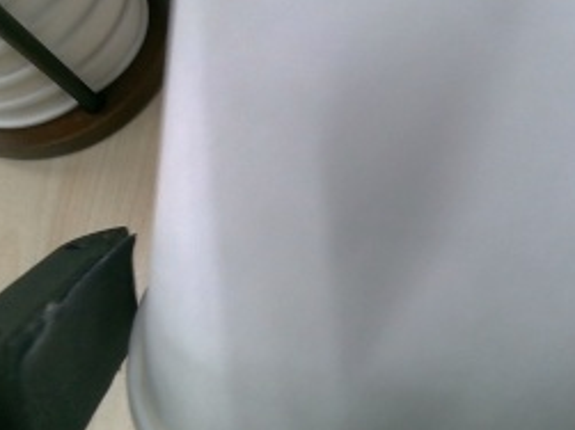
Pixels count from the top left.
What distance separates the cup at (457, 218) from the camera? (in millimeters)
43

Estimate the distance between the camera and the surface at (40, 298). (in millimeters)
63

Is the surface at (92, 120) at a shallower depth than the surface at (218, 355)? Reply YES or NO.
NO

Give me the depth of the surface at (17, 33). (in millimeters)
137

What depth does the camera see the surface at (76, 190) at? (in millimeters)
191

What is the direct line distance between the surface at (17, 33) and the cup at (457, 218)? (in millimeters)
138

